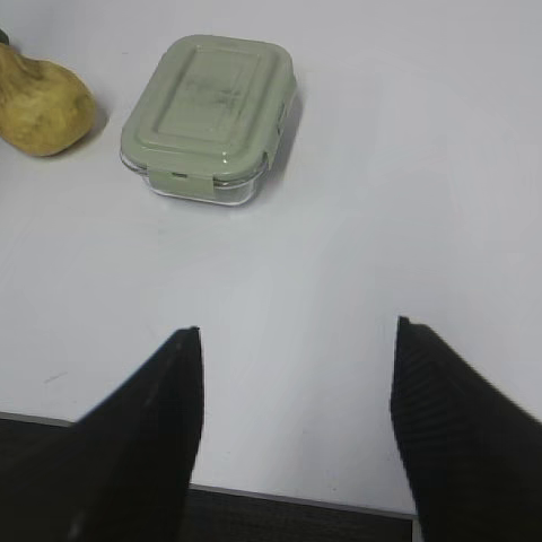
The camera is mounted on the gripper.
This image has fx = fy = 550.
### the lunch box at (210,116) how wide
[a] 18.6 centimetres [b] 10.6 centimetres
[b] 10.6 centimetres

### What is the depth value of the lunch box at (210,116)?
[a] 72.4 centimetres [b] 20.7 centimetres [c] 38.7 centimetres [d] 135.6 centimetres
[c] 38.7 centimetres

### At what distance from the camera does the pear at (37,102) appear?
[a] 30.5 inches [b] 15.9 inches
[b] 15.9 inches

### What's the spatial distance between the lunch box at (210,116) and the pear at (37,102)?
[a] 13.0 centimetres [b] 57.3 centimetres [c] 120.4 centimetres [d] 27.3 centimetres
[a] 13.0 centimetres

